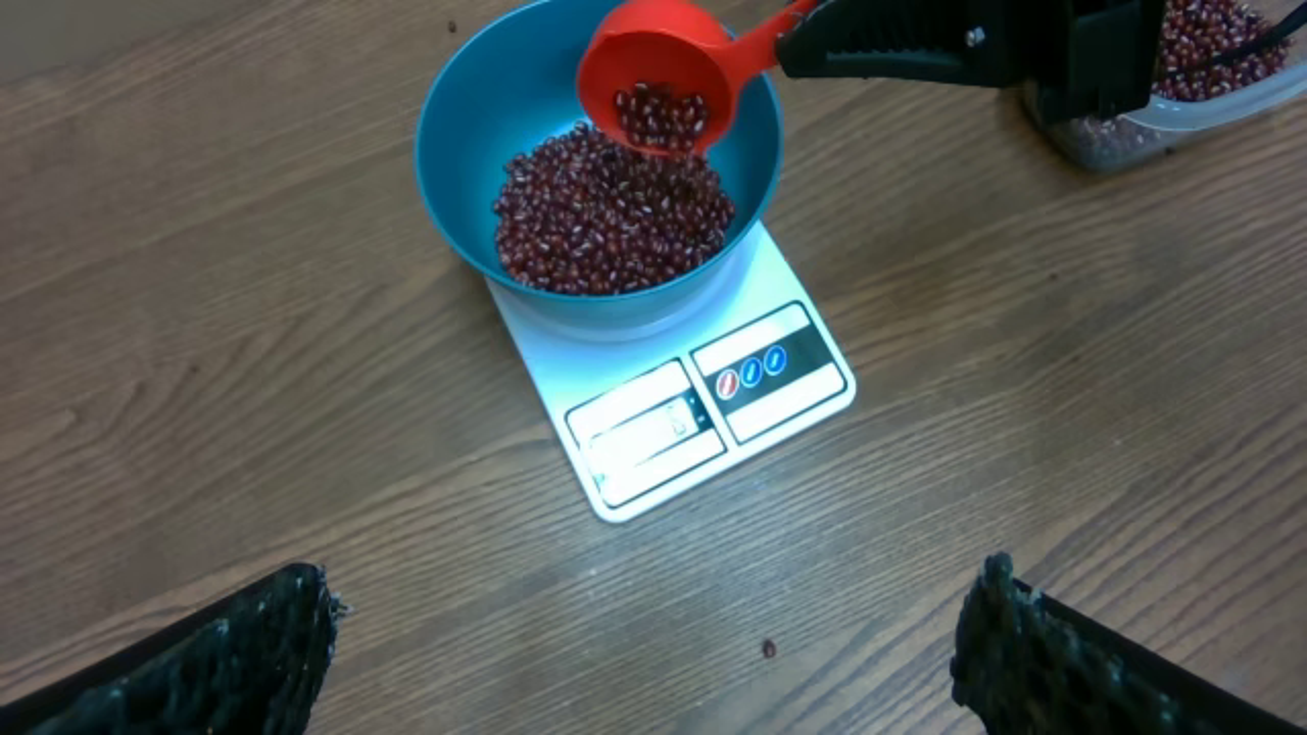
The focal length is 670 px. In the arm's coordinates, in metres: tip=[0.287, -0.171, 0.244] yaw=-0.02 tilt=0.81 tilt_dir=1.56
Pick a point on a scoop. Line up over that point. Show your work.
Scoop: at (660, 43)
Where the gripper would land: (657, 612)
Gap right in the image ~ 0.000 m
Gap up in the image ~ 0.195 m
Image right, in the arm's axes = (cos(yaw), sin(yaw)) = (cos(-0.02), sin(-0.02)) = (1.000, -0.020)
Image up, in the arm's axes = (-sin(yaw), cos(yaw)) = (0.020, 1.000)
Move = gap right * image right + gap up * image up = 0.000 * (1.000, -0.020) + 0.195 * (0.020, 1.000) = (0.004, 0.195) m
Target = tip + move = (0.287, -0.171) + (0.004, 0.195) = (0.291, 0.024) m
Length of the move = sqrt(0.004**2 + 0.195**2) = 0.195 m
Lined up before moving (within 0.02 m)? 0.195 >= 0.02, so no
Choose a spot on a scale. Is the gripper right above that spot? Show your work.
Scale: at (679, 390)
Where the gripper would land: (657, 612)
Gap right in the image ~ 0.011 m
Gap up in the image ~ 0.108 m
Image right, in the arm's axes = (cos(yaw), sin(yaw)) = (cos(-0.02), sin(-0.02)) = (1.000, -0.020)
Image up, in the arm's axes = (-sin(yaw), cos(yaw)) = (0.020, 1.000)
Move = gap right * image right + gap up * image up = 0.011 * (1.000, -0.020) + 0.108 * (0.020, 1.000) = (0.013, 0.108) m
Target = tip + move = (0.287, -0.171) + (0.013, 0.108) = (0.300, -0.063) m
Length of the move = sqrt(0.013**2 + 0.108**2) = 0.109 m
Lined up (within 0.02 m)? 0.109 >= 0.02, so no
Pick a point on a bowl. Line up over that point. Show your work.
Bowl: at (501, 101)
Where the gripper would land: (657, 612)
Gap right in the image ~ -0.084 m
Gap up in the image ~ 0.250 m
Image right, in the arm's axes = (cos(yaw), sin(yaw)) = (cos(-0.02), sin(-0.02)) = (1.000, -0.020)
Image up, in the arm's axes = (-sin(yaw), cos(yaw)) = (0.020, 1.000)
Move = gap right * image right + gap up * image up = -0.084 * (1.000, -0.020) + 0.250 * (0.020, 1.000) = (-0.079, 0.252) m
Target = tip + move = (0.287, -0.171) + (-0.079, 0.252) = (0.208, 0.081) m
Length of the move = sqrt((-0.079)**2 + 0.252**2) = 0.264 m
Lined up before moving (within 0.02 m)? 0.264 >= 0.02, so no
